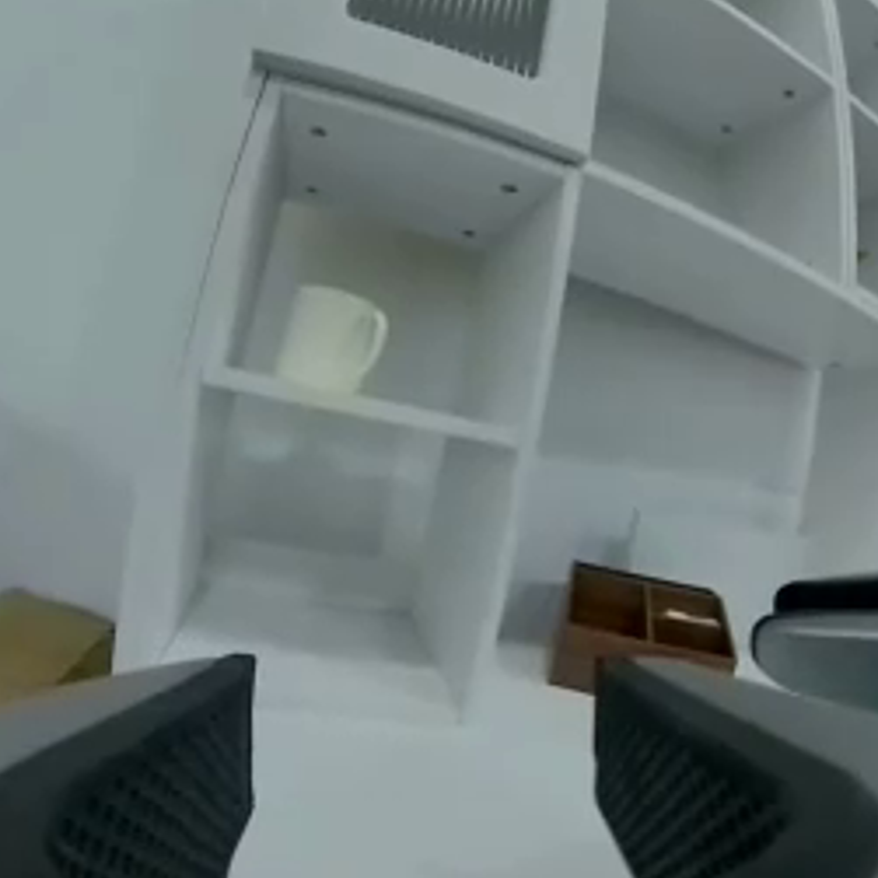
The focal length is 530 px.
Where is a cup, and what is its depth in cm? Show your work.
Location: (327, 341)
Endpoints: (315, 393), (348, 293)
Apparent span = sqrt((348 - 315)^2 + (393 - 293)^2) = 105 px
Physical span ≈ 9.2 cm
Depth = focal length * physical span / apparent span = 530 * 9.2 / 105 = 46.4 cm
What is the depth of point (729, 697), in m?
0.065
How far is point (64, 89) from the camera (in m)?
0.638
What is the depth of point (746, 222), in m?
0.699
